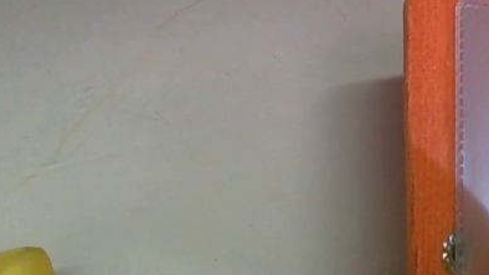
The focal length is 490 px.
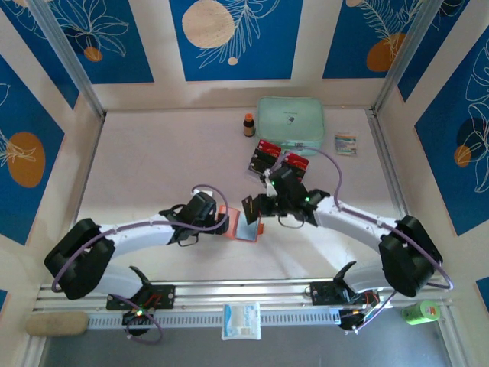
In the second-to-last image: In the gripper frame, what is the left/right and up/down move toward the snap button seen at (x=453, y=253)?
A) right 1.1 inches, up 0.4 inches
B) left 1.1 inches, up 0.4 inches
A) right 1.1 inches, up 0.4 inches
